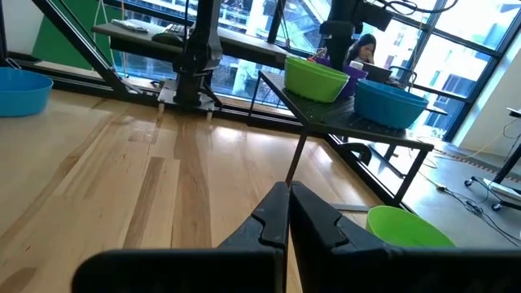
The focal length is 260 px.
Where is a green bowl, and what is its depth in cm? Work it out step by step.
Location: (315, 81)
Opposite edges: (285, 73), (341, 89)
Size in the image = sqrt((341 - 285)^2 + (89 - 73)^2) = 58 px
Real size ≈ 10.1 cm
Distance from the camera = focal length * real size / size in the image = 260 * 10.1 / 58 = 45.3 cm
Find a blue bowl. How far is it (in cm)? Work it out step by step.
Location: (391, 107)
Opposite edges: (355, 95), (418, 116)
Size in the image = sqrt((418 - 355)^2 + (116 - 95)^2) = 66 px
Real size ≈ 10.2 cm
Distance from the camera = focal length * real size / size in the image = 260 * 10.2 / 66 = 40.2 cm
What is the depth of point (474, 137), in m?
4.562
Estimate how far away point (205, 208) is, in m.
0.344
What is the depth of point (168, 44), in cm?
100.7
